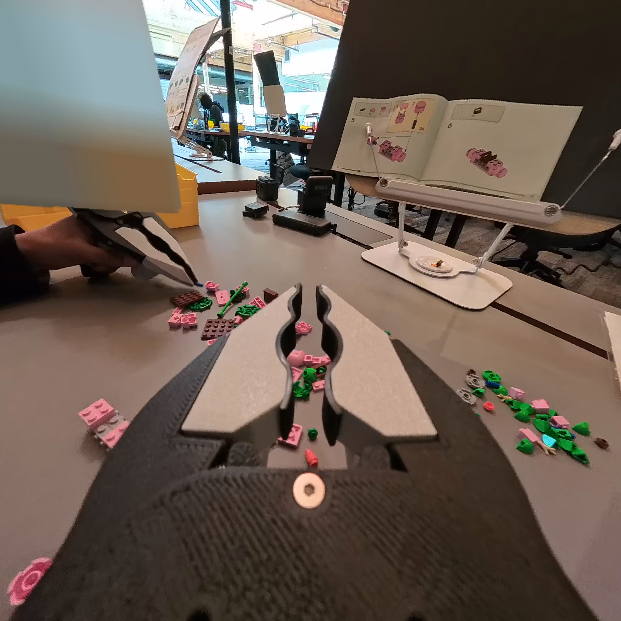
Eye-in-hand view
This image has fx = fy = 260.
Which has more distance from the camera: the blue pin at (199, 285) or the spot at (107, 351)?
blue pin at (199, 285)
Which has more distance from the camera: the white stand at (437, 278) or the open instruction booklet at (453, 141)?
white stand
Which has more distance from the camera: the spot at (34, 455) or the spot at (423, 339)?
spot at (423, 339)
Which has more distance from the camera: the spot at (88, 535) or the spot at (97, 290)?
spot at (97, 290)
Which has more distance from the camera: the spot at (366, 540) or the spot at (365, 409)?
spot at (365, 409)
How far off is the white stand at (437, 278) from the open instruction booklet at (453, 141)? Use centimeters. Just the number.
19.7
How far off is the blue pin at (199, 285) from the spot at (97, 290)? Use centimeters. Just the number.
12.9
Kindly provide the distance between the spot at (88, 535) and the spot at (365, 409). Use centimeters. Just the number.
6.1
